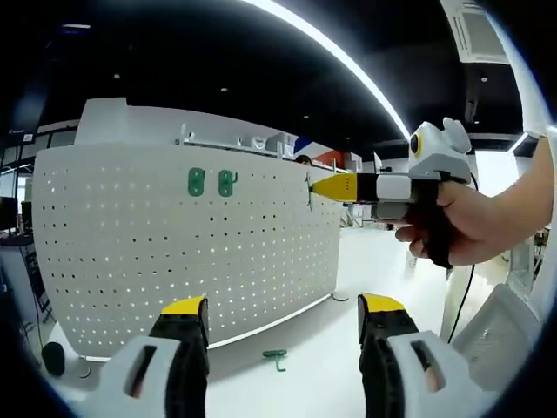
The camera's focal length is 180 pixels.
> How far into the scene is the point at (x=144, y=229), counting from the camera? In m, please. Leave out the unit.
0.210
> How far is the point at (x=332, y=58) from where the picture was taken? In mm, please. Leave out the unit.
1659
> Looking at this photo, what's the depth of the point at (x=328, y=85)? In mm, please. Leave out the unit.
2240
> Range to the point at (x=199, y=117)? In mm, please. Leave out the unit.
2457
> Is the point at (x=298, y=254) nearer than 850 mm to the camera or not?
Yes.
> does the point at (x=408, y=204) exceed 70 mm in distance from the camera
Yes.
